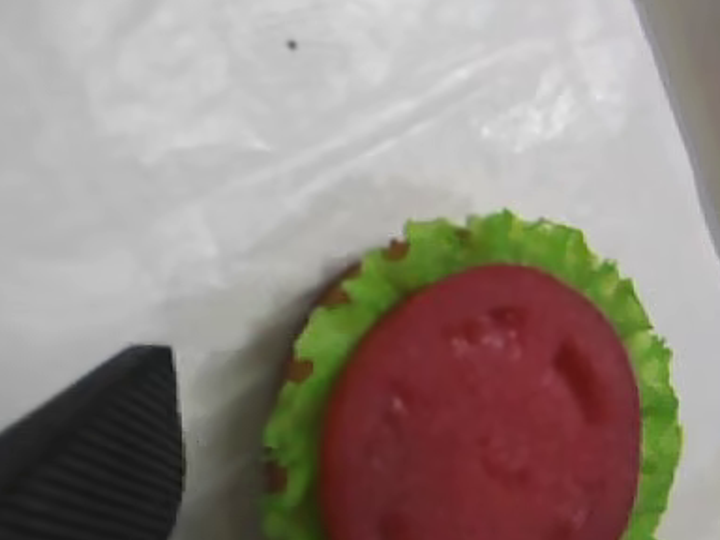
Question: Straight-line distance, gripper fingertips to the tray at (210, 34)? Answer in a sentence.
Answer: The tray at (210, 34) lies roughly 11.2 cm from the fingertips.

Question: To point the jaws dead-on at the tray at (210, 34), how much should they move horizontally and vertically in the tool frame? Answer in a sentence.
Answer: In the gripper's own frame, pointing the fingers straight at the tray at (210, 34) calls for a shift of 5.5 cm to the left and 3.0 cm up.

